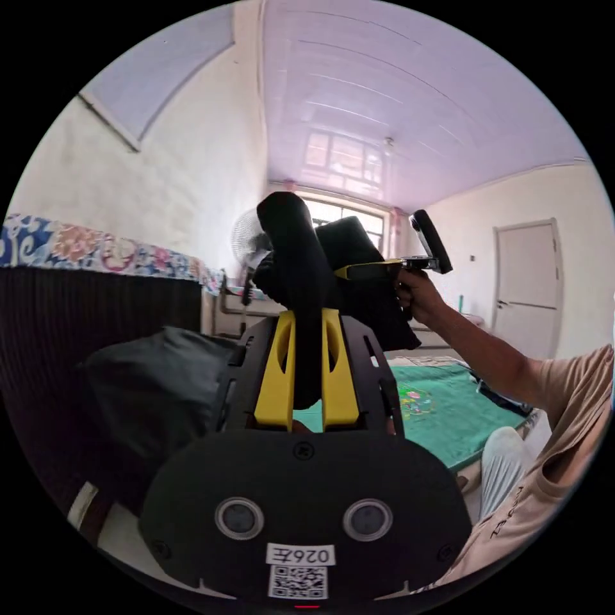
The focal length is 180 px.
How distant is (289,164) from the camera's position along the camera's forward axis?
2.827 meters

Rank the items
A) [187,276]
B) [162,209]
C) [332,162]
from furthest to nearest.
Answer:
[332,162] → [187,276] → [162,209]

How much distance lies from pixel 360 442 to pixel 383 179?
14.447ft

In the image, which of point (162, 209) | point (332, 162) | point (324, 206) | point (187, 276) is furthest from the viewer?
point (324, 206)

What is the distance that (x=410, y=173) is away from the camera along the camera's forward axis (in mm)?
2663

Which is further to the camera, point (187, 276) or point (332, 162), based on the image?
point (332, 162)

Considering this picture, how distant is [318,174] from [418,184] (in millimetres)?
2210

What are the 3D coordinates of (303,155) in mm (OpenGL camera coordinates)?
(-119, 2896, -2597)

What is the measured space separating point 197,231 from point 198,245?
118mm

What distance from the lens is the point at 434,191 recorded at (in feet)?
9.717

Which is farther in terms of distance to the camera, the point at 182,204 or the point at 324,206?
the point at 324,206

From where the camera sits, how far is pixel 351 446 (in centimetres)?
4.7

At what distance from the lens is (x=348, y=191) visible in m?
3.560

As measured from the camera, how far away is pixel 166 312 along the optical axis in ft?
2.731

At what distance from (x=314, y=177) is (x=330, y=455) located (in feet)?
14.001

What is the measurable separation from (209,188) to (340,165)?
2.821 metres

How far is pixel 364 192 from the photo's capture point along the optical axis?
3548 mm

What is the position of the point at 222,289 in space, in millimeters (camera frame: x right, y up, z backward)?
(-846, 224, -1624)

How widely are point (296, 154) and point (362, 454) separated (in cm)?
388.0

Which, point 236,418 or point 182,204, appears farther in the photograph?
point 182,204

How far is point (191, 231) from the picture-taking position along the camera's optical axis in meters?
1.121

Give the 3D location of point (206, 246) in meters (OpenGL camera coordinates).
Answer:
(-0.933, 0.591, -1.413)

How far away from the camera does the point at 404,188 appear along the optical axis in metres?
3.142
